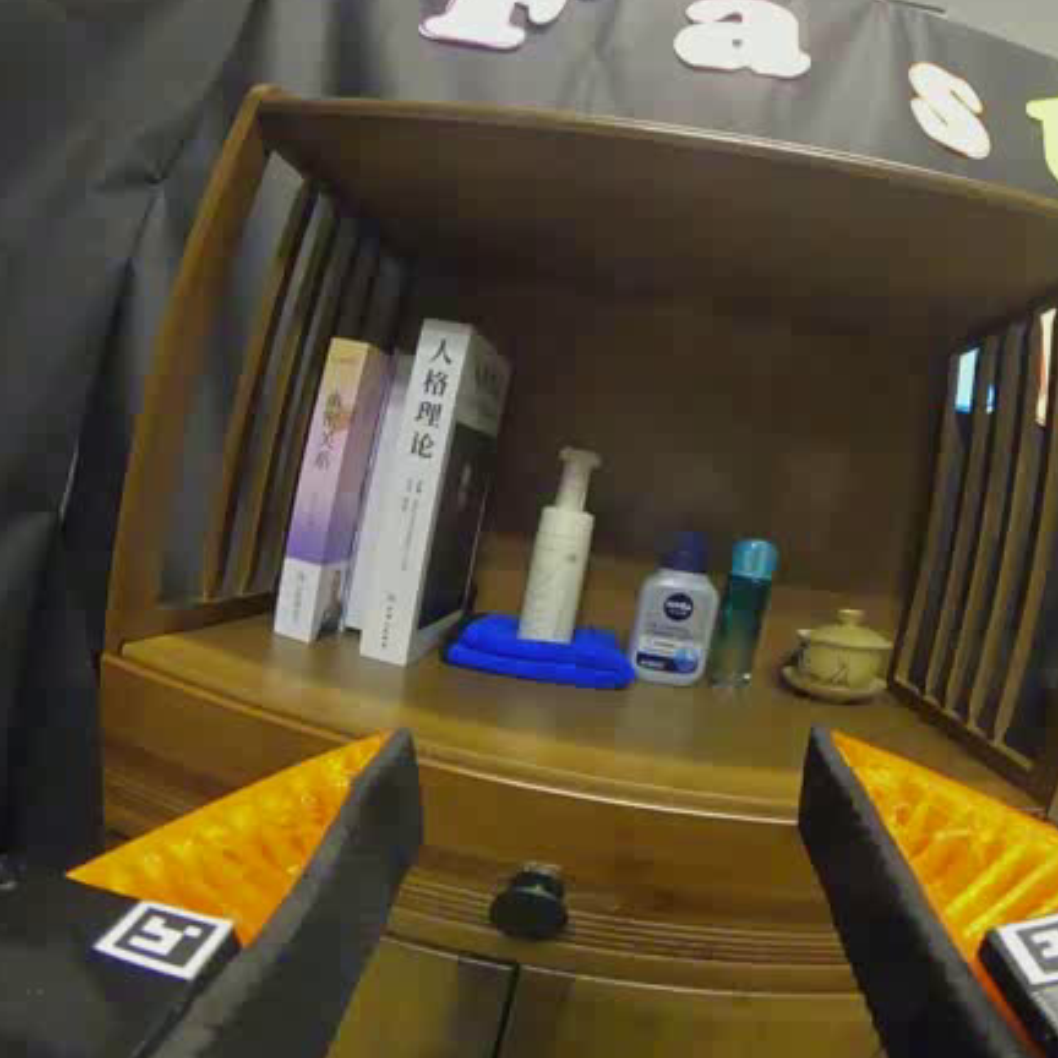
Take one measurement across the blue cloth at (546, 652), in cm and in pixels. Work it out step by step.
Actual size ~ 12.7 cm
Opposite edges: (456, 638), (630, 665)
Size in pixels = sqrt((630 - 456)**2 + (665 - 638)**2) = 176 px
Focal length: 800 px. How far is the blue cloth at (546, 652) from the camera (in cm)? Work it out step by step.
Distance from the camera = focal length * actual size / size in pixels = 800 * 12.7 / 176 = 57.7 cm
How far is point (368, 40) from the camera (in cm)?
124.1
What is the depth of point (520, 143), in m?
0.456
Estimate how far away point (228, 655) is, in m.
0.437
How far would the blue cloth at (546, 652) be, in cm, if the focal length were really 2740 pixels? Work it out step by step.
Distance from the camera = focal length * actual size / size in pixels = 2740 * 12.7 / 176 = 197.7 cm
